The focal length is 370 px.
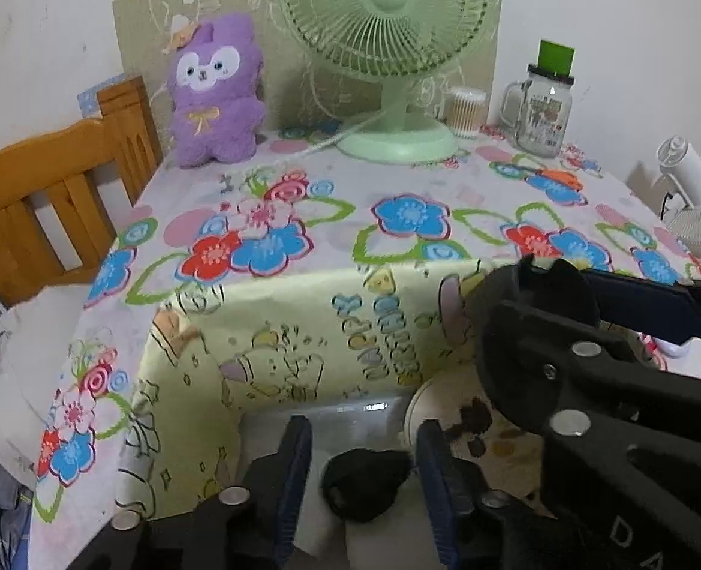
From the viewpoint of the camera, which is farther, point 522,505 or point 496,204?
point 496,204

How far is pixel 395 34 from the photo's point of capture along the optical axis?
30.4 centimetres

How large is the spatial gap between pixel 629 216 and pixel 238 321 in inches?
19.35

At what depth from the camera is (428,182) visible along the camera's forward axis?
407 mm

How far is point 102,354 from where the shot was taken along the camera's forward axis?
23.5cm

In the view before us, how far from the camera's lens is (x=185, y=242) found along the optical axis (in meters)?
0.33

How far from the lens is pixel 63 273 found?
60.4 cm

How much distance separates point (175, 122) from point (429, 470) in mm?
506

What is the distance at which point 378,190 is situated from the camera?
0.39 m

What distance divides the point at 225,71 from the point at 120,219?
35.1cm

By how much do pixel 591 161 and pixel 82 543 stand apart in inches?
30.56

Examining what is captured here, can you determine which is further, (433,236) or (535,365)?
(433,236)

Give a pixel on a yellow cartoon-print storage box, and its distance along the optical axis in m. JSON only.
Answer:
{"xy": [297, 333], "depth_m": 0.152}

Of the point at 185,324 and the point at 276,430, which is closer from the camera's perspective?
the point at 185,324

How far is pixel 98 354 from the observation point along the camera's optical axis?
235 mm

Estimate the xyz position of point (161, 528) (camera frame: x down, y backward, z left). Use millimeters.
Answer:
(54, -62, 44)

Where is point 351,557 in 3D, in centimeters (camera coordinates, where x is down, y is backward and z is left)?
(11.3, -12.3, 0.0)

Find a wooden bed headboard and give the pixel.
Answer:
(15, 219)

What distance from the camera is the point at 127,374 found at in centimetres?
22.3
